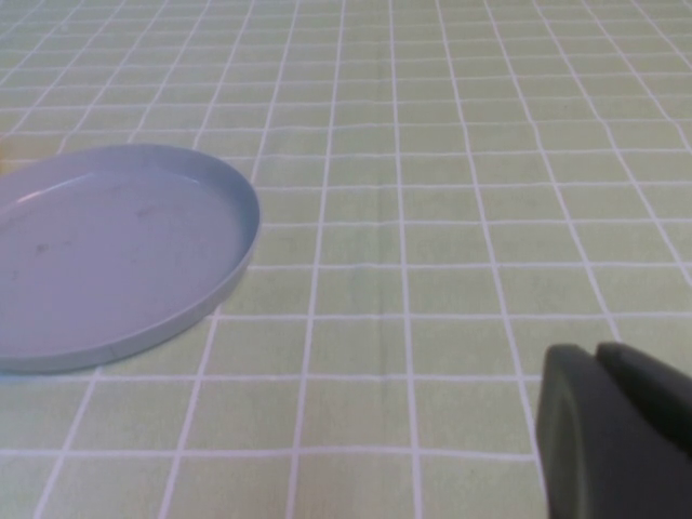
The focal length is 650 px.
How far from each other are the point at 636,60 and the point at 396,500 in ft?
1.568

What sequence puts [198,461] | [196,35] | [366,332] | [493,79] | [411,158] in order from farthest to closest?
1. [196,35]
2. [493,79]
3. [411,158]
4. [366,332]
5. [198,461]

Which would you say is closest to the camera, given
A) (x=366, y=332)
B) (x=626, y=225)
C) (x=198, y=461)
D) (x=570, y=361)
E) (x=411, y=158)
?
(x=570, y=361)

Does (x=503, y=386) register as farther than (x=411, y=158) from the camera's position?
No

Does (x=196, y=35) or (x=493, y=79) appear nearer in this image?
(x=493, y=79)

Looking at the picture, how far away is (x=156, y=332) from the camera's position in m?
0.309

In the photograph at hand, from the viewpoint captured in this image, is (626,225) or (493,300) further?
(626,225)

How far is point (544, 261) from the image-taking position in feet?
1.190

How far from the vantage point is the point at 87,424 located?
285mm

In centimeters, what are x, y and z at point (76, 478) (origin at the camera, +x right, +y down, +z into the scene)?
(-10.7, 8.2, 26.4)

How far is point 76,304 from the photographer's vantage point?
1.125 feet

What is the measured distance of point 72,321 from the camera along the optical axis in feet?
1.092

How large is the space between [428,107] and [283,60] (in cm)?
16.1

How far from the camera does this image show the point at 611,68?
0.558m

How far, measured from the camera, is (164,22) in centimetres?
68.4

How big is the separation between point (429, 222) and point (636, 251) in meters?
0.115

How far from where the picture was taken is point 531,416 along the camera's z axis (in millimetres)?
281

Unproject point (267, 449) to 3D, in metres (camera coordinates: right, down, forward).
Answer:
(-0.032, 0.073, 0.272)

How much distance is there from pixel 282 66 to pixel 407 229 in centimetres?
26.7

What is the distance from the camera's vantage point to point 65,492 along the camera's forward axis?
259 millimetres

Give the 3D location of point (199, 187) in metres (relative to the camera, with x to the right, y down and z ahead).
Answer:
(-0.093, -0.056, 0.425)

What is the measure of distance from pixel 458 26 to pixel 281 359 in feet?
1.515

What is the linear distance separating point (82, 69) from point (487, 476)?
512 mm
